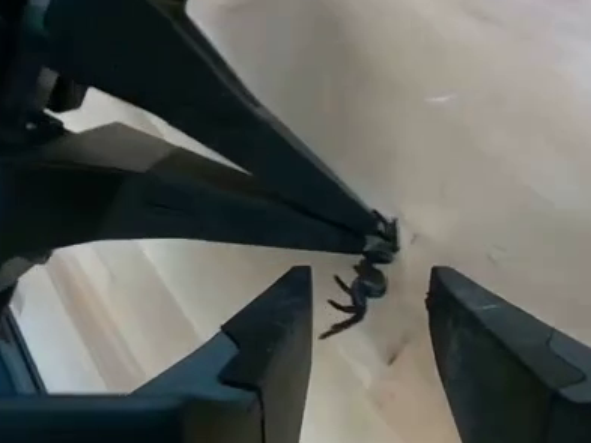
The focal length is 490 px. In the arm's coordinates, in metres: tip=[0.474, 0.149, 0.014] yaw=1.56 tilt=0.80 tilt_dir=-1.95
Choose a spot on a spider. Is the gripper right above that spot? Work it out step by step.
Spider: at (360, 284)
Going straight down, the gripper lands at: (414, 288)
Offset right in the image ≈ -0.016 m
Offset up in the image ≈ -0.002 m
Image right, in the arm's axes = (cos(yaw), sin(yaw)) = (cos(1.56), sin(1.56)) = (0.011, 1.000)
Image up, in the arm's axes = (-sin(yaw), cos(yaw)) = (-1.000, 0.011)
Move = offset right × image right + offset up × image up = -0.016 × (0.011, 1.000) + (-0.002) × (-1.000, 0.011) = (0.002, -0.016) m
New position = tip + move = (0.474, 0.149) + (0.002, -0.016) = (0.476, 0.133) m
Distance to move = √(0.002² + (-0.016)²) = 0.016 m
Lined up (within 0.02 m)? 0.016 < 0.02, so yes
